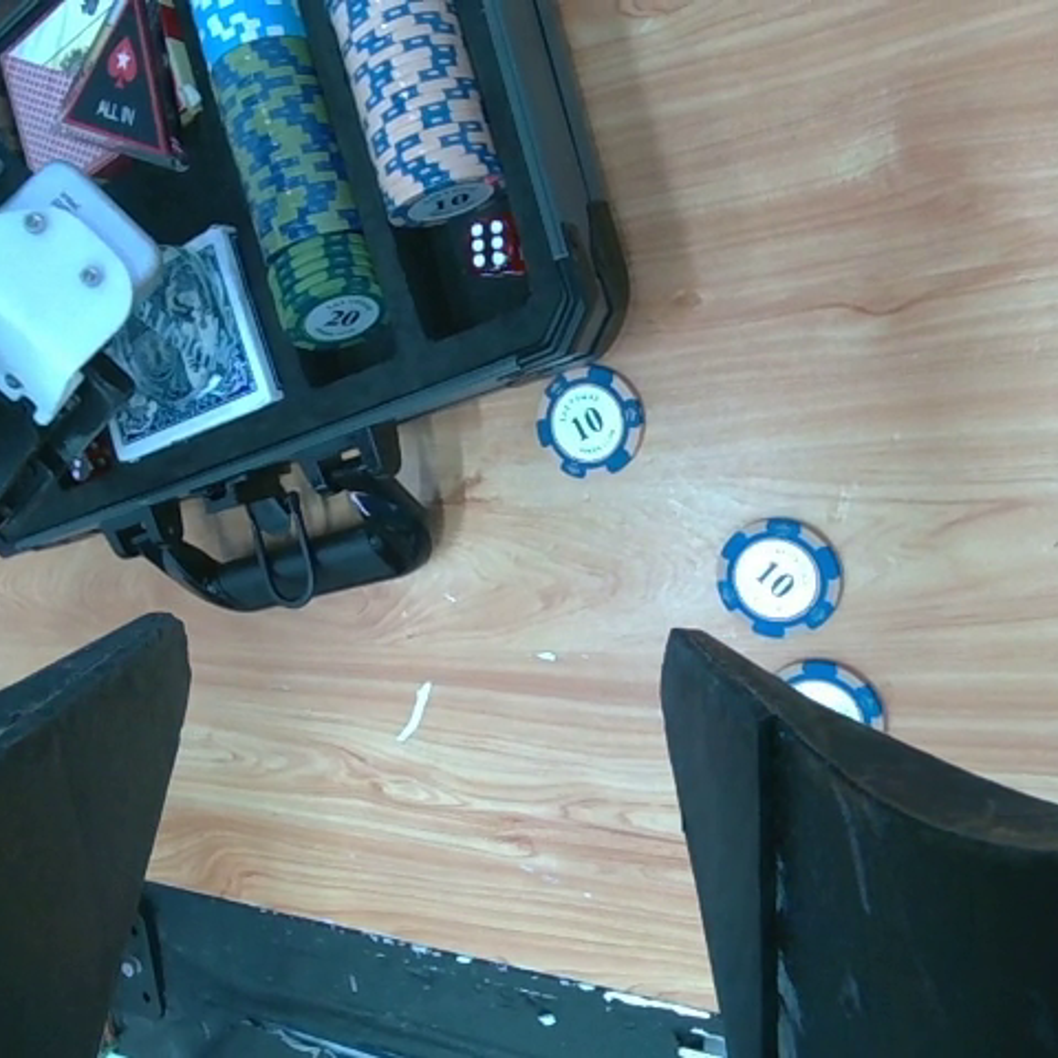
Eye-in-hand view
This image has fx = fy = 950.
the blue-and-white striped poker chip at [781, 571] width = 0.039 m
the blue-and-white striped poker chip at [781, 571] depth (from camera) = 0.309 m
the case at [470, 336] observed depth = 0.298 m
